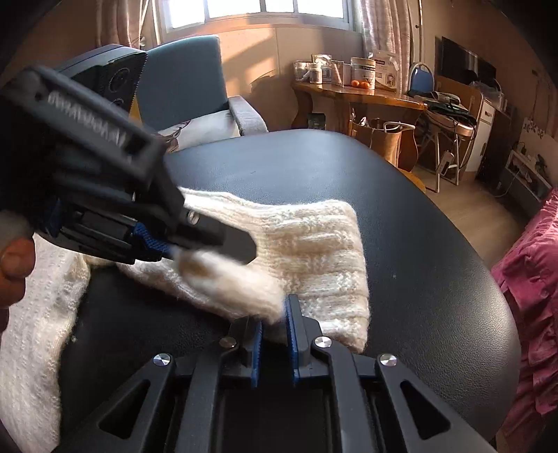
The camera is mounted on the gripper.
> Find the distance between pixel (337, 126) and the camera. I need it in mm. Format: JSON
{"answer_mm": 778}
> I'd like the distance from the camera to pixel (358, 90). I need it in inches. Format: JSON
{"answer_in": 26.7}
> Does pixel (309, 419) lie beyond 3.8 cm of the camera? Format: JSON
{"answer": true}
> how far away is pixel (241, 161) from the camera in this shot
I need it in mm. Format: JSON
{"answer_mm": 296}
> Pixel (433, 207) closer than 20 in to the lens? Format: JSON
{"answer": true}
